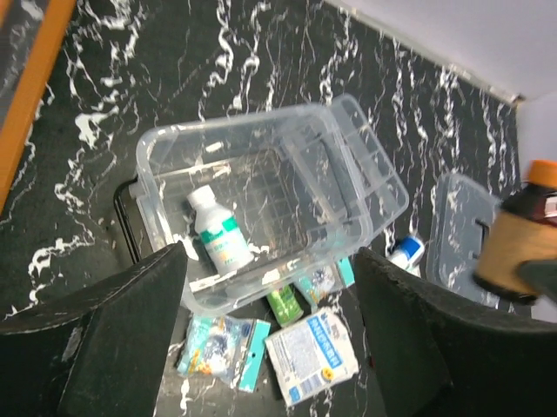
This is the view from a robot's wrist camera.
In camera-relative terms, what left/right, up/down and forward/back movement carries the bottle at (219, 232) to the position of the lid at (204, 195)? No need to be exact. Left: 0.02 metres, up: 0.04 metres and forward: 0.01 metres
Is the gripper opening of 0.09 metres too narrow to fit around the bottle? Nope
